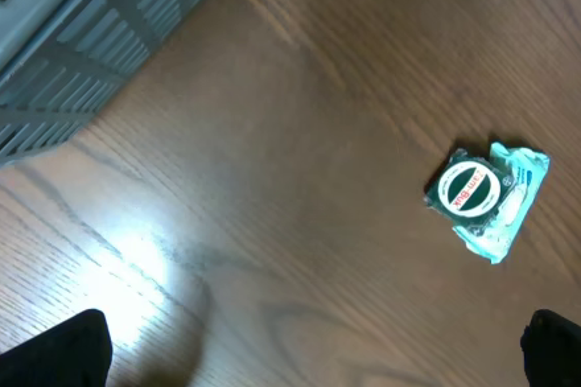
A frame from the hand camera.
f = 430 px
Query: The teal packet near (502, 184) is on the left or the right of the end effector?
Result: right
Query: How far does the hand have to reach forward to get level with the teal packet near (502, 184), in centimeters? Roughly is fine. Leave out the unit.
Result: 30
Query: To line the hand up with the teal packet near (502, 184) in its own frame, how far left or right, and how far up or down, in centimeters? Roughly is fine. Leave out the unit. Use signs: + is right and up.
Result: [18, -11]
